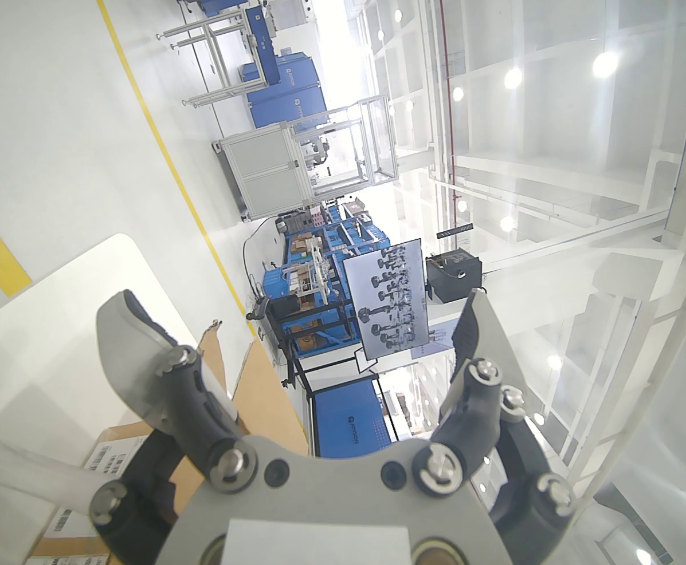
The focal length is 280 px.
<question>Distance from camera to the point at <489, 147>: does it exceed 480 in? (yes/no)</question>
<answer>no</answer>
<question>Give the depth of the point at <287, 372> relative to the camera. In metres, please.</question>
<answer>Approximately 3.350 m.</answer>
